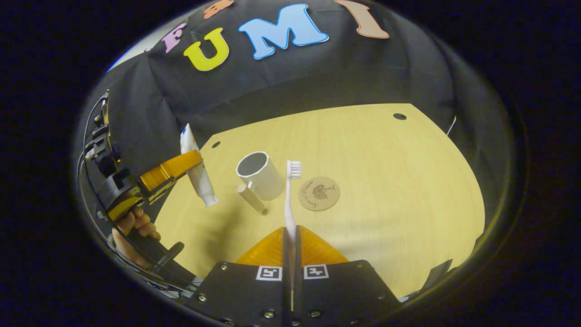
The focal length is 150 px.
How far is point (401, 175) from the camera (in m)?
0.242
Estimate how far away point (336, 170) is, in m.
0.307
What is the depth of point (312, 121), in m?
0.520
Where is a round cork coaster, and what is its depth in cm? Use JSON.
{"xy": [319, 192], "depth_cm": 27.2}
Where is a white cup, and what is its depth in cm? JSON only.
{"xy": [263, 187], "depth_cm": 26.5}
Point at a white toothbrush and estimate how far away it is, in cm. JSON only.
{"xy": [293, 165], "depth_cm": 17.1}
